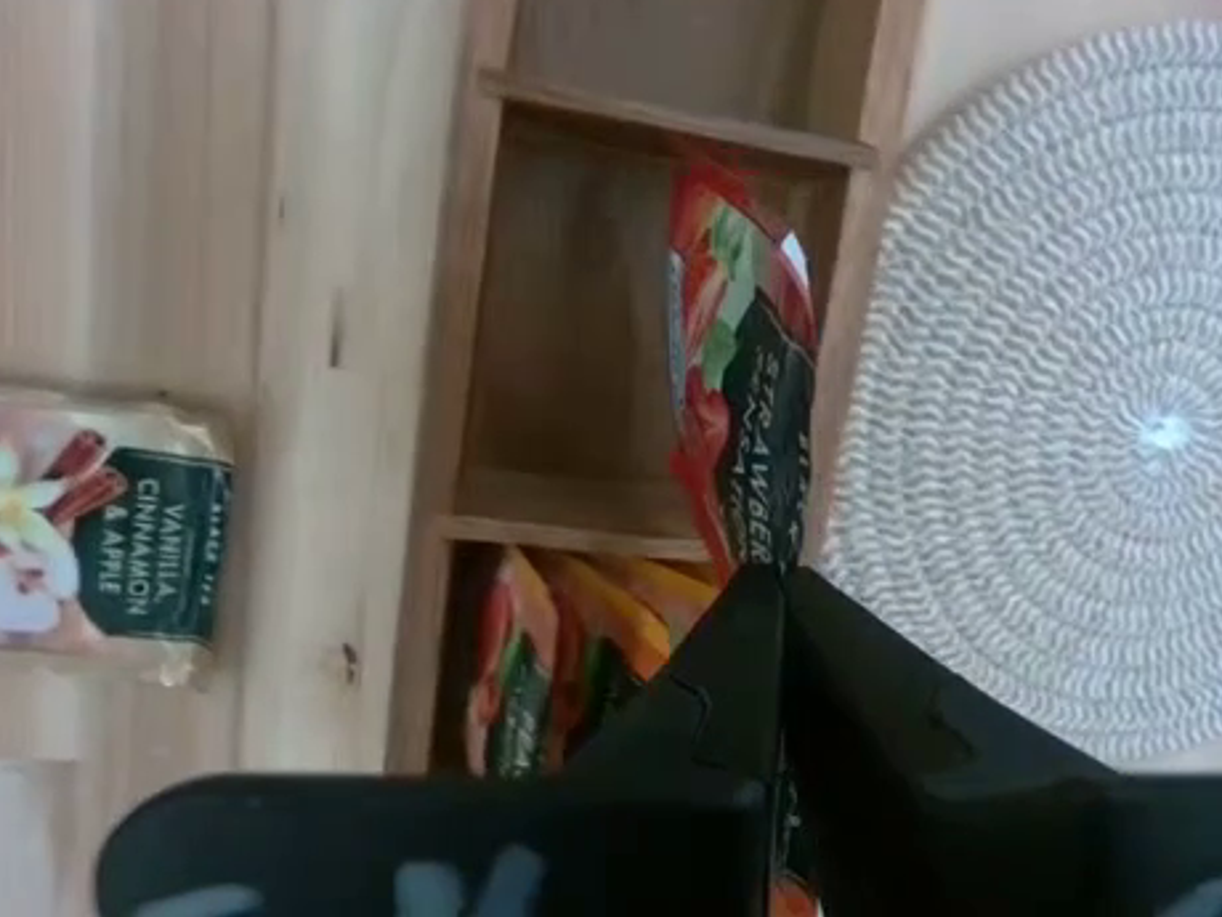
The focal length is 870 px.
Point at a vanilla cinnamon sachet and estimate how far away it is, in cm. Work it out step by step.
Pixel: (38, 498)
Edge pixels: (15, 650), (40, 391)
Size in pixels = sqrt((40 - 15)^2 + (650 - 391)^2) = 260 px
Actual size: about 5.8 cm
Distance from the camera = focal length * actual size / size in pixels = 870 * 5.8 / 260 = 19.4 cm
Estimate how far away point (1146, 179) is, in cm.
21.3
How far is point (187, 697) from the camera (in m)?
0.202
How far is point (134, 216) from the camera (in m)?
0.179
